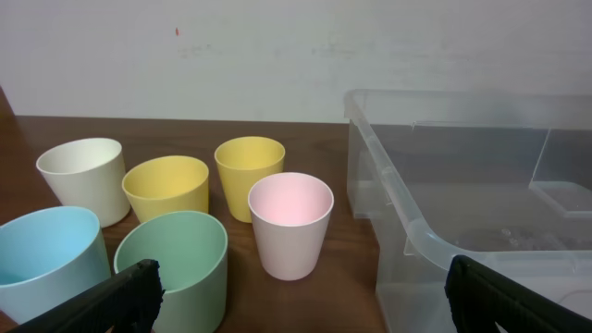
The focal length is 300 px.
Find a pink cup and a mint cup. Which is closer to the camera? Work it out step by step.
Pink cup: at (290, 195), depth ≈ 30.4 cm
Mint cup: at (181, 240), depth ≈ 25.3 cm
Compare the depths: 25.3 < 30.4
Answer: mint cup
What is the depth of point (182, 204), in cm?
27.0
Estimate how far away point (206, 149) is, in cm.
49.9
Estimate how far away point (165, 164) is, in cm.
31.6
